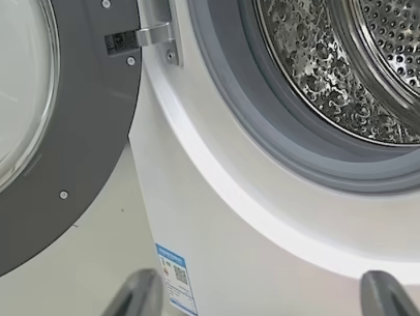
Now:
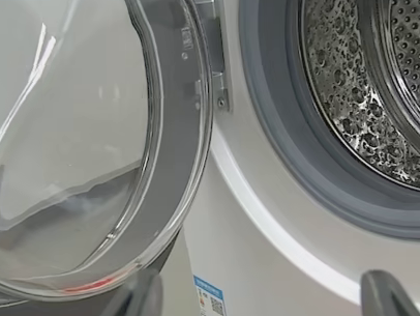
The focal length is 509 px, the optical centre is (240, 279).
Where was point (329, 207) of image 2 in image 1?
[285, 163]
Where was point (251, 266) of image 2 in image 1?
[211, 231]
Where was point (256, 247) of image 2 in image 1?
[214, 209]
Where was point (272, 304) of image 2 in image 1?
[234, 269]
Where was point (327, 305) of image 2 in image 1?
[288, 267]
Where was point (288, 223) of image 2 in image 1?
[245, 183]
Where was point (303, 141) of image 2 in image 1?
[258, 94]
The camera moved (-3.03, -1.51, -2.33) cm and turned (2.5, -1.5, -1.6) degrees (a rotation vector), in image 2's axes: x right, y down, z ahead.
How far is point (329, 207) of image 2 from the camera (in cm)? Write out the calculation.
In image 1: (285, 163)
Lens distortion: small
Without the rotation = (285, 163) rotated by (-2.5, 1.5, 1.6) degrees = (301, 187)
Parallax in x = 301 - 329 = -28 px
Pixels from centre = 301 - 240 = 61 px
Depth = (focal length * move right - pixels from centre * move ahead) / parallax = (509 * (-3.03) - 61 * (-2.33)) / (-28) = (-1542.27 - (-142.13)) / (-28) = -1400.14 / (-28) = 50.0 cm
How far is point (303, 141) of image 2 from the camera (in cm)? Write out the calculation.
In image 1: (258, 94)
Lens distortion: small
Without the rotation = (258, 94) rotated by (-2.5, 1.5, 1.6) degrees = (276, 119)
Parallax in x = 276 - 303 = -27 px
Pixels from centre = 276 - 240 = 36 px
Depth = (focal length * move right - pixels from centre * move ahead) / parallax = (509 * (-3.03) - 36 * (-2.33)) / (-27) = (-1542.27 - (-83.88)) / (-27) = -1458.39 / (-27) = 54.0 cm
